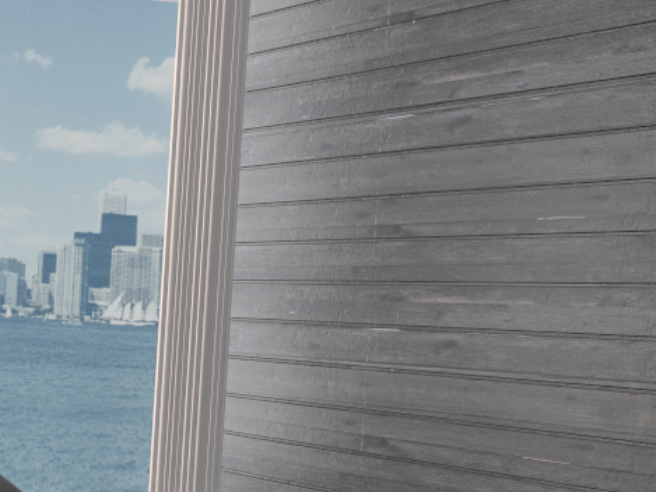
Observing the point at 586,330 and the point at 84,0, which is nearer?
the point at 586,330

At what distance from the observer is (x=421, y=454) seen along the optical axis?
3.48m

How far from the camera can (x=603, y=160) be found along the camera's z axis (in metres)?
3.16

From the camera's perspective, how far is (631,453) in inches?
119

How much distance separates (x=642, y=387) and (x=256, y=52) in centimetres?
181

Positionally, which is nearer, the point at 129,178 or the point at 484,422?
the point at 484,422

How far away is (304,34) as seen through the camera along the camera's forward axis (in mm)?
4006

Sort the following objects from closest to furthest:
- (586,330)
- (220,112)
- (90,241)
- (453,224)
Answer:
(586,330) < (453,224) < (220,112) < (90,241)

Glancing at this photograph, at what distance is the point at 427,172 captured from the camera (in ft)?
11.7

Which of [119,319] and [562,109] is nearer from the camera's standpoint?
[562,109]

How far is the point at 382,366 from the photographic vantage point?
3620 millimetres

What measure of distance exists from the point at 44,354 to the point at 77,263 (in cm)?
258

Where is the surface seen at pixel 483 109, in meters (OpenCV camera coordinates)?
(0.42, -0.37, 3.45)

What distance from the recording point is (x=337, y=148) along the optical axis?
3844 millimetres

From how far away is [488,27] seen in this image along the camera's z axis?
3465 millimetres

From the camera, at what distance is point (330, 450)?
374 centimetres

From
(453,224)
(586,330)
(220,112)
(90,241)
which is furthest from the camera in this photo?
(90,241)

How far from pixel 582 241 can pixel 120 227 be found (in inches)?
1200

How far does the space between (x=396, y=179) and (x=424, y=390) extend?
2.04 feet

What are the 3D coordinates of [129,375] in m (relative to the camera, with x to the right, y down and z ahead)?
(-5.32, 3.46, 32.86)

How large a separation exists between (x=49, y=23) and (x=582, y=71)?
3123 cm

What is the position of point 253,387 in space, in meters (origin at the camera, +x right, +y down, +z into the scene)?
(-0.24, 0.46, 4.02)

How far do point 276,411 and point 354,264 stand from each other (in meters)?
0.56
